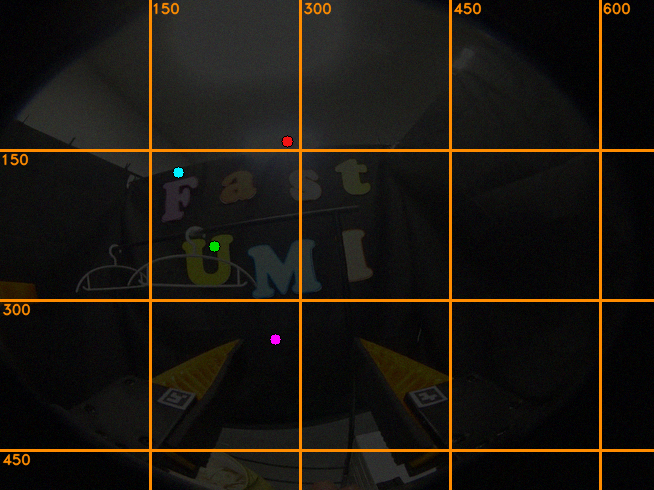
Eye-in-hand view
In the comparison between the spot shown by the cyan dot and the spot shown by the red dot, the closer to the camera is the spot shown by the cyan dot.
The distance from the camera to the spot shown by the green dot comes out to 1035 millimetres.
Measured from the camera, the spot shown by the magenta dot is 984 millimetres away.
